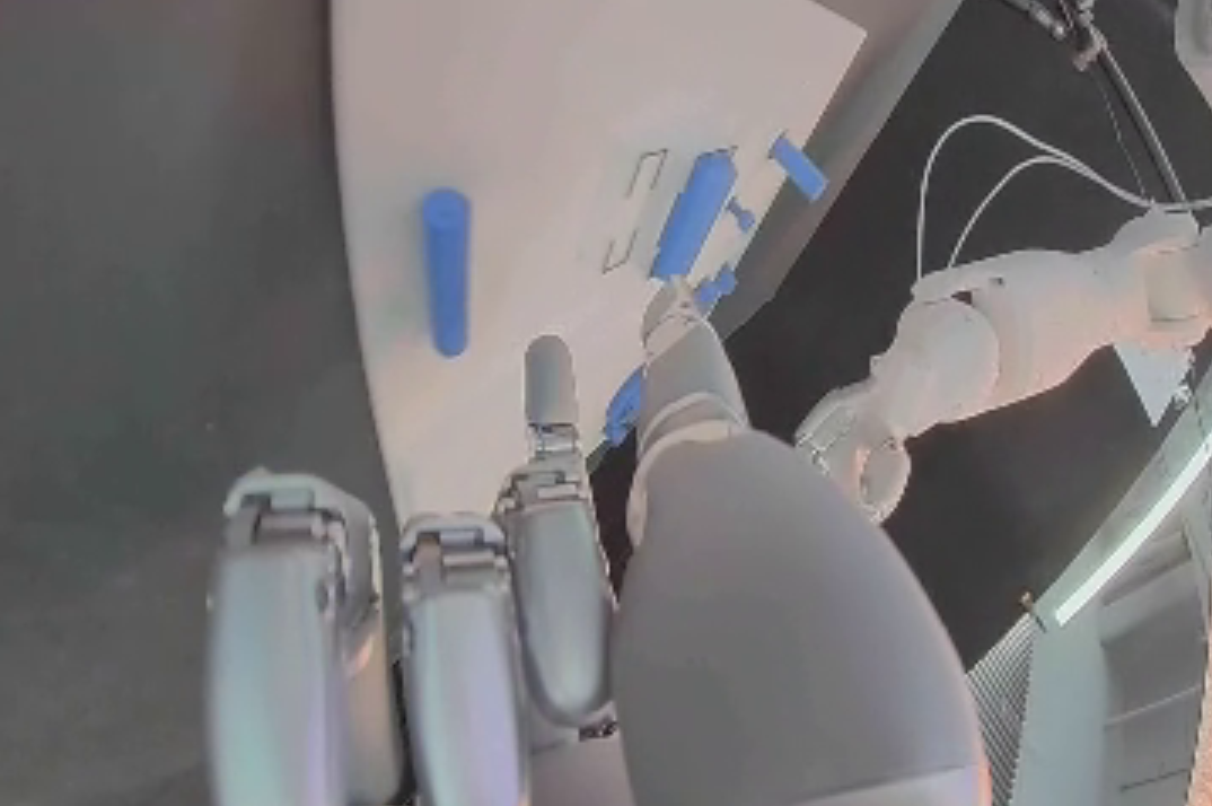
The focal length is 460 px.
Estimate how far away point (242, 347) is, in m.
0.092
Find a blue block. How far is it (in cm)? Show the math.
Pixel: (448, 269)
Endpoints: (445, 187), (445, 353)
Size in the image = 353 - 187 = 166 px
Physical size ≈ 4.6 cm
Distance = focal length · physical size / size in the image = 460 · 4.6 / 166 = 12.7 cm
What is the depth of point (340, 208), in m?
0.097
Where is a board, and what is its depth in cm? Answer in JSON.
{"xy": [529, 25], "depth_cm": 10.0}
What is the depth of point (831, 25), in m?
0.229
